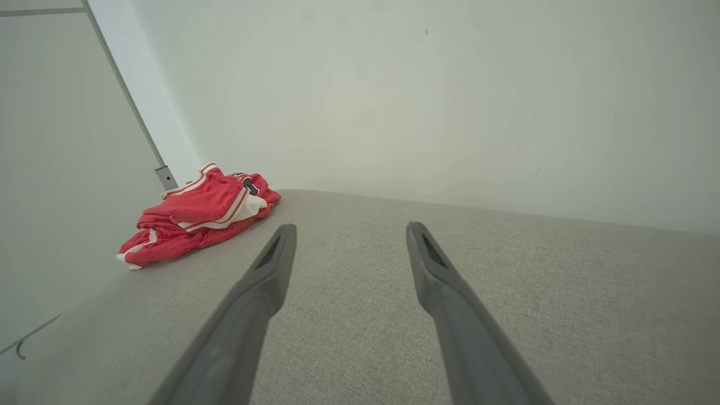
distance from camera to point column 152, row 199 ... 40.1 inches.
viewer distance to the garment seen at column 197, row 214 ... 15.0 inches.
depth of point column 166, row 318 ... 11.8 inches.
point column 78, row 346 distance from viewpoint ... 11.6 inches.
